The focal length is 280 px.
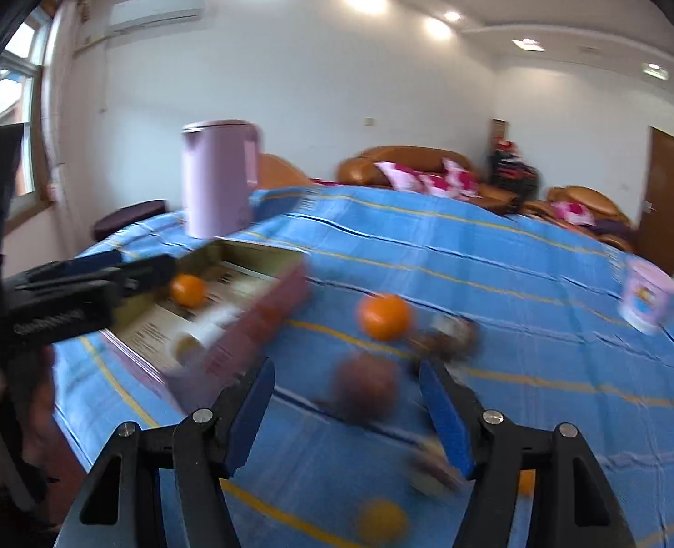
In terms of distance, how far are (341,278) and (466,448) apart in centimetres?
28.4

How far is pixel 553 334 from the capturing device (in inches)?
9.02

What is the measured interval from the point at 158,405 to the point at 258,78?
2.486 m

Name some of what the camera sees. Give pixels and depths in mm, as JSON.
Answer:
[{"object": "blurred dark purple fruit", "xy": [364, 386], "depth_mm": 146}]

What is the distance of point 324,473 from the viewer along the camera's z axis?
13.2cm

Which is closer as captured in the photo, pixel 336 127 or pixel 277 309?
pixel 277 309

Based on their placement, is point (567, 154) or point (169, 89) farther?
point (567, 154)

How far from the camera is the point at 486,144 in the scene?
3561 mm

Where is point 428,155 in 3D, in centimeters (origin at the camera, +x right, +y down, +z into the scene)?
(100.3, -133.1, 279.2)

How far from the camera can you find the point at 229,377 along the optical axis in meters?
0.190

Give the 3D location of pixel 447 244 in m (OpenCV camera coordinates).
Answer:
(0.175, -0.048, 0.416)

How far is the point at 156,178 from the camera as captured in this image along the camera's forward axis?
177.4 centimetres

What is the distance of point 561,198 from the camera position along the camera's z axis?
2.644m

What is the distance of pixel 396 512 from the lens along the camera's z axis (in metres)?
0.103

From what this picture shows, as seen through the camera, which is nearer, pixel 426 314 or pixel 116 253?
pixel 116 253

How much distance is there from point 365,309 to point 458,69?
13.485 feet

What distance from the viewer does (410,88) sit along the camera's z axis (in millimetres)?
2590

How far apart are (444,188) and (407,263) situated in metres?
2.399
